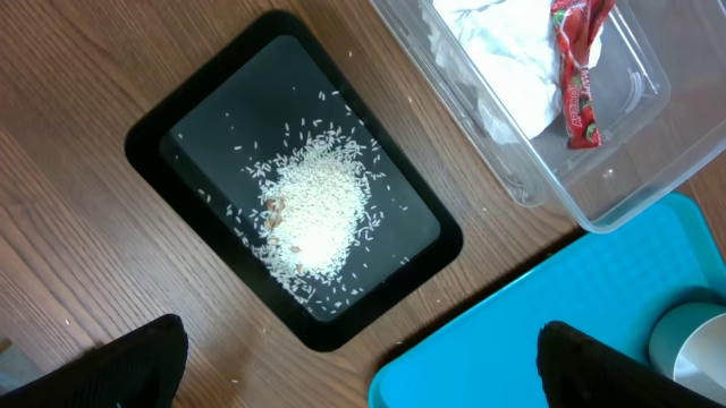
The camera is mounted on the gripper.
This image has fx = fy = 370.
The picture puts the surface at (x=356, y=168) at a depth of 362 millimeters.
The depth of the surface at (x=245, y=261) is 372 millimeters.
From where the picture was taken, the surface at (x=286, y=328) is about 392 millimeters away.
